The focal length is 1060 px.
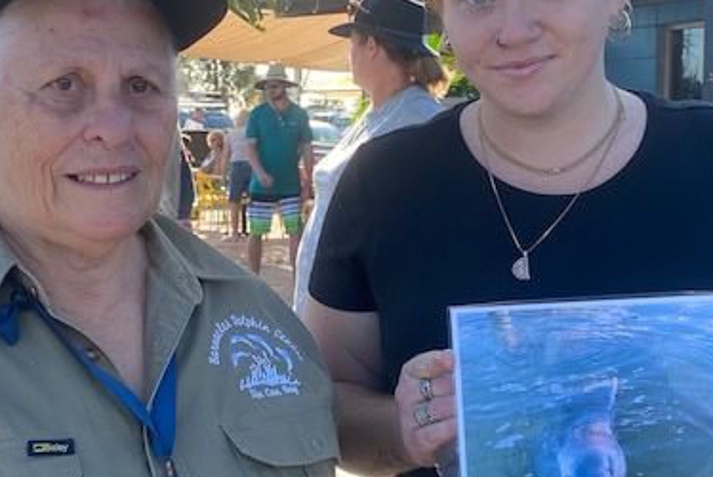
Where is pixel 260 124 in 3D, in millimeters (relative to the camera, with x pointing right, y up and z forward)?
(-1052, 1227, 11511)

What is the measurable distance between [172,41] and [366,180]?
41 cm

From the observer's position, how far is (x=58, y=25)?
5.10ft

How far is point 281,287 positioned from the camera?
11538mm

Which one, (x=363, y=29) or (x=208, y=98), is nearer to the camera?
(x=363, y=29)

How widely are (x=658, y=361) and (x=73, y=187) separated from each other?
2.83 feet

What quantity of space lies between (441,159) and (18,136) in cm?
69

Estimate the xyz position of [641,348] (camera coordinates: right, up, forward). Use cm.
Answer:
(39, -15, 147)

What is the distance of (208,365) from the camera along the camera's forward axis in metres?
1.59

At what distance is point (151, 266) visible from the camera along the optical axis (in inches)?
67.6

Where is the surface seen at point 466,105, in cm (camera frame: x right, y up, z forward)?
(20, 24, 194)

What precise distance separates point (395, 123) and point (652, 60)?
3.59 metres

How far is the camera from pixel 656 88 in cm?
742

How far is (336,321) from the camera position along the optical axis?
1925 millimetres

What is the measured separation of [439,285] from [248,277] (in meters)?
0.32

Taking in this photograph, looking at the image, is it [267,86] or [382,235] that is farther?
[267,86]

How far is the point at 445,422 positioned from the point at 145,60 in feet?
2.34

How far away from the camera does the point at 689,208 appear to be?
5.48 feet

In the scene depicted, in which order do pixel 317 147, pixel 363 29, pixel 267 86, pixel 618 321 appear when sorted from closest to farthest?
pixel 618 321
pixel 363 29
pixel 267 86
pixel 317 147

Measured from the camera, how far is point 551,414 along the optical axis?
1.48 m

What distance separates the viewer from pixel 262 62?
1456 cm

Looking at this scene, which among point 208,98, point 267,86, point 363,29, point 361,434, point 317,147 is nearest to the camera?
point 361,434

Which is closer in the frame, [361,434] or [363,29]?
[361,434]
